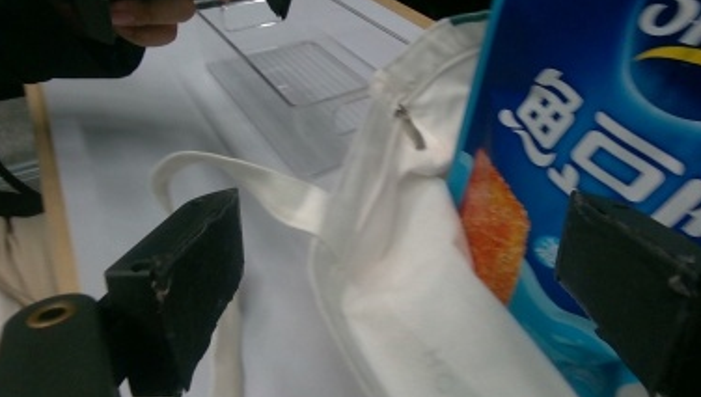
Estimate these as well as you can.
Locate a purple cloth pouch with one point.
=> No purple cloth pouch in view.
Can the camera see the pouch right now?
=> Yes.
